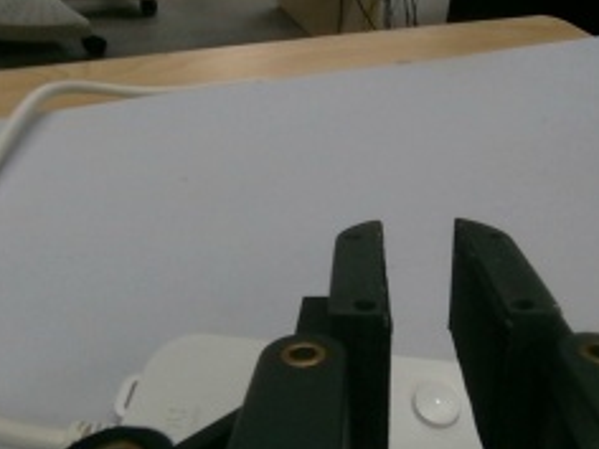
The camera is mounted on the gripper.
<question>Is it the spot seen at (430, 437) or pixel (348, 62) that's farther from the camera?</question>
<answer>Pixel (348, 62)</answer>
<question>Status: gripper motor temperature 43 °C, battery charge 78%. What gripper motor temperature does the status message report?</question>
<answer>The reported gripper motor temperature is 43 °C.</answer>
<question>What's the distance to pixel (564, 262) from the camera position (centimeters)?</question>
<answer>25.6 cm</answer>
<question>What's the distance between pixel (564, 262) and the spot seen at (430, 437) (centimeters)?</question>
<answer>14.4 cm</answer>
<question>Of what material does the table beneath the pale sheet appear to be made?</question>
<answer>Wood or wood-effect laminate</answer>
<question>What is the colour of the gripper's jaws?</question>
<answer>Black</answer>
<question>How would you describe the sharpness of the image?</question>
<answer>The image is somewhat soft and grainy, with little fine detail visible.</answer>
